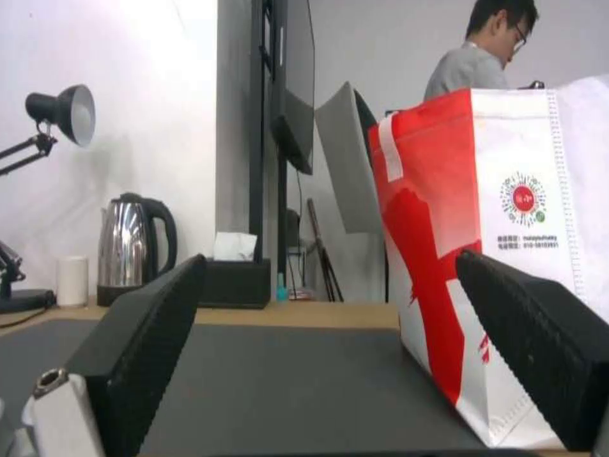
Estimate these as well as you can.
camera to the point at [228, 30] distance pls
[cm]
roughly 105.2 centimeters

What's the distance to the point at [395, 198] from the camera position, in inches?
roughly 16.0 inches

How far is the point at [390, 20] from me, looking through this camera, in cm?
roughly 323.4 centimeters

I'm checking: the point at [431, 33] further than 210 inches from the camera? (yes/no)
no

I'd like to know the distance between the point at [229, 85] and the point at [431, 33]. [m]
roughly 2.833 meters

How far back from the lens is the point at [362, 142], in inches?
roughly 70.3 inches

